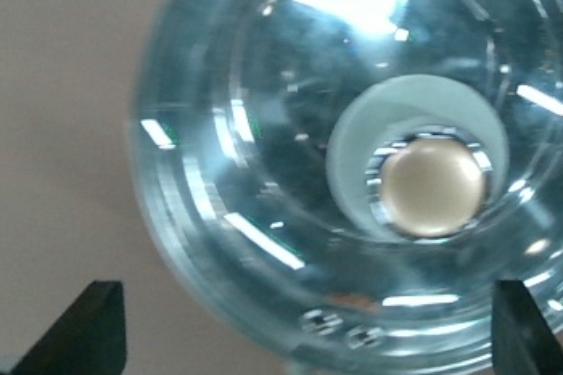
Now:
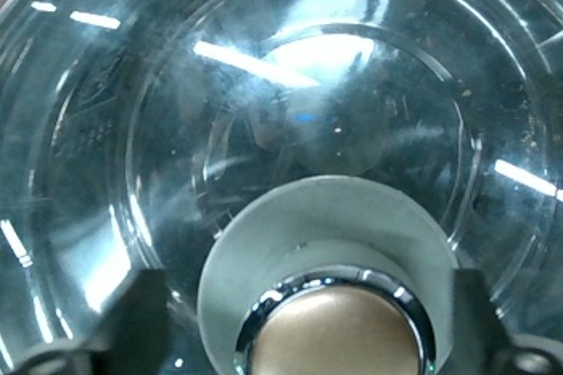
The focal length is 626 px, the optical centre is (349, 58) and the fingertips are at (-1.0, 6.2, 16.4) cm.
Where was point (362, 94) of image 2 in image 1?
[418, 28]
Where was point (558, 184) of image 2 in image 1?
out of view
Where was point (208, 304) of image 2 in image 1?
[338, 159]
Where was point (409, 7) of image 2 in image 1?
out of view
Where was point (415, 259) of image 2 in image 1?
[478, 130]
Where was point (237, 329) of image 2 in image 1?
[363, 171]
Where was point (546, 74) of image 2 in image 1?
[562, 16]
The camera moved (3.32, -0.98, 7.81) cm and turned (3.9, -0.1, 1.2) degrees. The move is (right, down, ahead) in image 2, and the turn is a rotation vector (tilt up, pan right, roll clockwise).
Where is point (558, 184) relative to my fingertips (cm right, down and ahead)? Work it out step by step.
Match in image 1: out of view, so can't triangulate
Estimated depth: about 20.7 cm
Right of the camera = (x - centre x) * depth / focal length = (558 - 349) * 20.7 / 626 = 6.9 cm
Down from the camera = (y - centre y) * depth / focal length = (184 - 58) * 20.7 / 626 = 4.2 cm
From the fingertips = (right, down, depth) - fingertips = (6.9, 4.2, 20.7) - (-1.0, 6.2, 16.4) = (7.9, -2.0, 4.3) cm
Between the fingers? no
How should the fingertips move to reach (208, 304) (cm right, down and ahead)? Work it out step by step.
Match in image 1: (338, 159)
Lens distortion: small
With the camera's turn undone = (338, 159) rotated by (-3.9, 0.1, -1.2) degrees = (342, 203)
Parallax in x = 342 - 208 = 134 px
Pixels from centre = 342 - 349 = -7 px
Depth = (focal length * move right - pixels from centre * move ahead) / parallax = (626 * 3.32 - (-7) * 7.81) / 134 = (2078.32 - (-54.67)) / 134 = 2132.99 / 134 = 15.9 cm
Right of the camera = (x - centre x) * depth / focal length = (208 - 349) * 15.9 / 626 = -3.6 cm
Down from the camera = (y - centre y) * depth / focal length = (304 - 58) * 15.9 / 626 = 6.2 cm
From the fingertips = (right, down, depth) - fingertips = (-3.6, 6.2, 15.9) - (-1.0, 6.2, 16.4) = (-2.6, 0.0, -0.5) cm
Between the fingers? maybe
